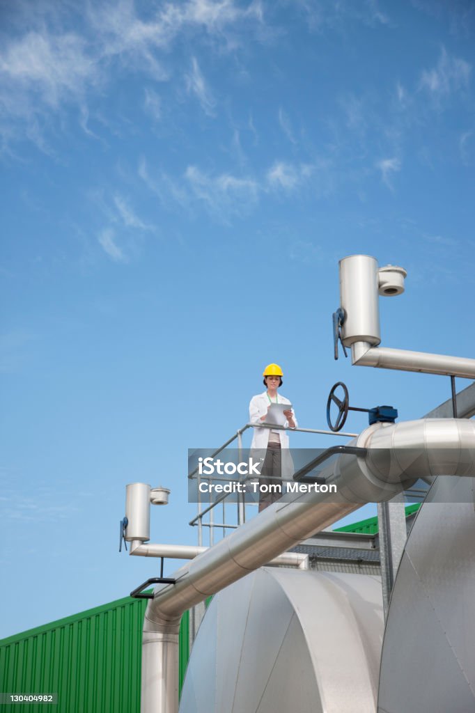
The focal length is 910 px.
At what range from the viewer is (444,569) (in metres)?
8.59

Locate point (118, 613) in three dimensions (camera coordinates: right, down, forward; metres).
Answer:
(-2.71, 5.86, 20.84)

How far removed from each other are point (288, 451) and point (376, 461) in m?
5.10

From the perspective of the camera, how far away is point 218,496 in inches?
584

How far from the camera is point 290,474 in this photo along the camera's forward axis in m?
13.5

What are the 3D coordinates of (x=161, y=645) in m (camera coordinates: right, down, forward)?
(-1.12, 4.24, 13.41)

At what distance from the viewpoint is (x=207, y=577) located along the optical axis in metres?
11.8

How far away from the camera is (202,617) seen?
1611 centimetres

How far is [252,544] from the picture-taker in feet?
34.7

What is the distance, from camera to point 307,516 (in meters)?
9.73

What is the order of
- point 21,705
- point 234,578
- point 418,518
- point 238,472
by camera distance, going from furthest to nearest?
point 21,705, point 238,472, point 234,578, point 418,518

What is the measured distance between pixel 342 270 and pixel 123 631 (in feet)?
46.9

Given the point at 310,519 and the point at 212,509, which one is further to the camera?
the point at 212,509

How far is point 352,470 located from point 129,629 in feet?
44.0

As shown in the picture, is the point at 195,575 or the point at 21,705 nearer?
the point at 195,575

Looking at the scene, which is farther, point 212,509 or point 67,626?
point 67,626

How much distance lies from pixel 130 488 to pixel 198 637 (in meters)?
2.65

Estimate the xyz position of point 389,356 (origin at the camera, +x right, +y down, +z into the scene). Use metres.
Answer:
(1.44, 0.00, 8.66)

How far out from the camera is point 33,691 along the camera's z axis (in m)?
20.2

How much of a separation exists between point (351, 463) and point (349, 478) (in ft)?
0.62

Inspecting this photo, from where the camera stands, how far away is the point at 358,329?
852 centimetres

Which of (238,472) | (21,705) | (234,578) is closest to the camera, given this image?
(234,578)

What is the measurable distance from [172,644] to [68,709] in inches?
306
